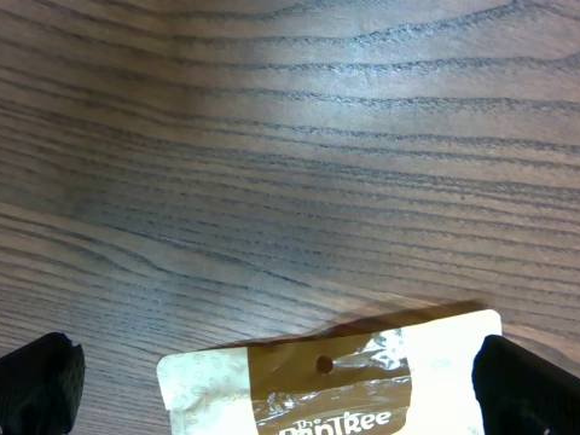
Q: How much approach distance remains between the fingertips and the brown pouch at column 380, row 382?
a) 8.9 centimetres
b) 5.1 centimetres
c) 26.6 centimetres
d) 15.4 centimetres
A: b
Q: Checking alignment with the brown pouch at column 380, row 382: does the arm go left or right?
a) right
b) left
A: a
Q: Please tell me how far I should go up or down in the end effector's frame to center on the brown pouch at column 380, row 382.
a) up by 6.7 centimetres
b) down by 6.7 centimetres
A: b
